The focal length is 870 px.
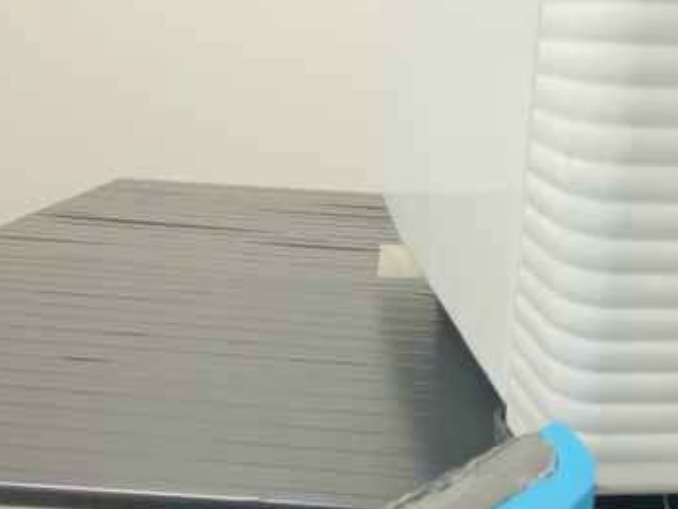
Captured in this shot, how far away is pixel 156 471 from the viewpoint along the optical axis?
312 millimetres

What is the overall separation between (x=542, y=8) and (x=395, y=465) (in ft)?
0.57

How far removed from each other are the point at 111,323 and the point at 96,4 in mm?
497

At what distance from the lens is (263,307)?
0.51 metres

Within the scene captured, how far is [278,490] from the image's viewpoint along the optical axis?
0.30 meters

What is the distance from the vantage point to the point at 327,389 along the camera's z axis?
1.272ft

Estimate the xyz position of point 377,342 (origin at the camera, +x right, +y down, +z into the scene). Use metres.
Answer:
(0.020, 0.045, 0.451)

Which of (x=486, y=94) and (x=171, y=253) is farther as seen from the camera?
(x=171, y=253)

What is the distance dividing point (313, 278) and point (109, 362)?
0.18m

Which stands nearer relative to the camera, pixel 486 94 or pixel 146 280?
pixel 486 94

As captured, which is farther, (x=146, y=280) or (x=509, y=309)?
(x=146, y=280)

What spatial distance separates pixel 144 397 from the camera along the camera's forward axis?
37.9 cm

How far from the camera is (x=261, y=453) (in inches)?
12.78

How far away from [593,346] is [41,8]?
2.682 ft

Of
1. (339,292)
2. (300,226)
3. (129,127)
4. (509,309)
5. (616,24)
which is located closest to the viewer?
(616,24)

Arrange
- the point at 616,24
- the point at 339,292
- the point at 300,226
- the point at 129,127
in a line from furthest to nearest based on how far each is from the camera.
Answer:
the point at 129,127 → the point at 300,226 → the point at 339,292 → the point at 616,24

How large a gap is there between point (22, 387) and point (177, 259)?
0.24 m

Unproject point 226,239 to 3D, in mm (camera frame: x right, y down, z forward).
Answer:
(-85, -10, 689)

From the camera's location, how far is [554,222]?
195 mm

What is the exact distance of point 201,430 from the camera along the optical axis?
0.35m

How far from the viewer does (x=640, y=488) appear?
200 mm

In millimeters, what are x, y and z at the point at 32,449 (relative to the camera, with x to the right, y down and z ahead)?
(-111, 72, 331)

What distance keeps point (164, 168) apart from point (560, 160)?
2.503ft
